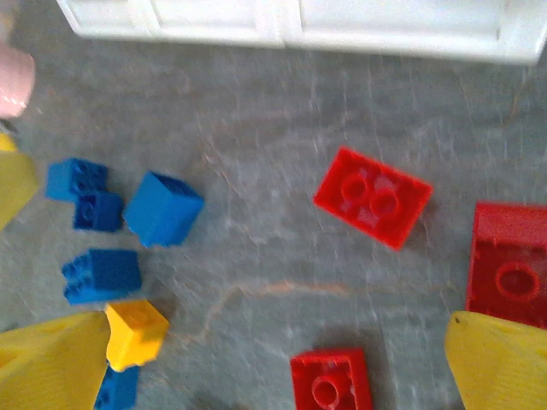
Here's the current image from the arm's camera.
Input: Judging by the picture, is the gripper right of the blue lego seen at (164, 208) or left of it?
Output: right
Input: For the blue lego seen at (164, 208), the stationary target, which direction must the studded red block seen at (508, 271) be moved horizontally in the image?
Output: left
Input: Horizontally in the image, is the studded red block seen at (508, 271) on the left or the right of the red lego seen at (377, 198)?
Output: right
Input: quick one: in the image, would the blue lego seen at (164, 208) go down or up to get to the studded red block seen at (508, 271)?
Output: down
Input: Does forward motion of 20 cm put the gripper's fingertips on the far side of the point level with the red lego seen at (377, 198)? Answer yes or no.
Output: yes
